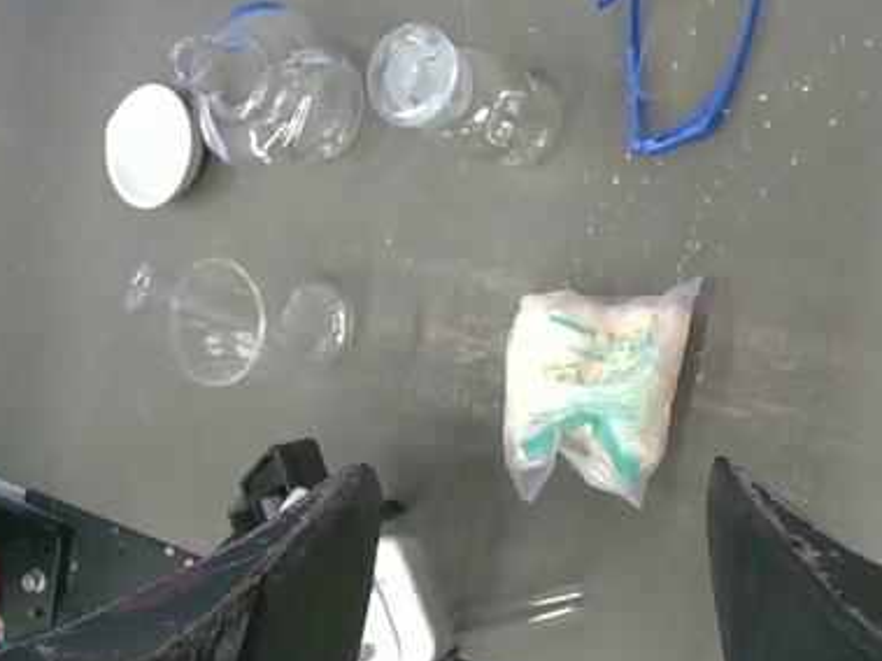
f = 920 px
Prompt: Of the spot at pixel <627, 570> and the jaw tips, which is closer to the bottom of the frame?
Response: The spot at pixel <627, 570>

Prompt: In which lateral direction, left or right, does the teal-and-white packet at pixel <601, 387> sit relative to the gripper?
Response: Right

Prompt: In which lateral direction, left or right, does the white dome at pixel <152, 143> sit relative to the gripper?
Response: Left

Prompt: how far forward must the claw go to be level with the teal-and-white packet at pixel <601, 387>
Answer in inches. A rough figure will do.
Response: About 6 inches

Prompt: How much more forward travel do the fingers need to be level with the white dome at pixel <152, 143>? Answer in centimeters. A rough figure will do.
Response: About 33 centimeters

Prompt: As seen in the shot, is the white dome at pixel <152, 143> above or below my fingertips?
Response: Above

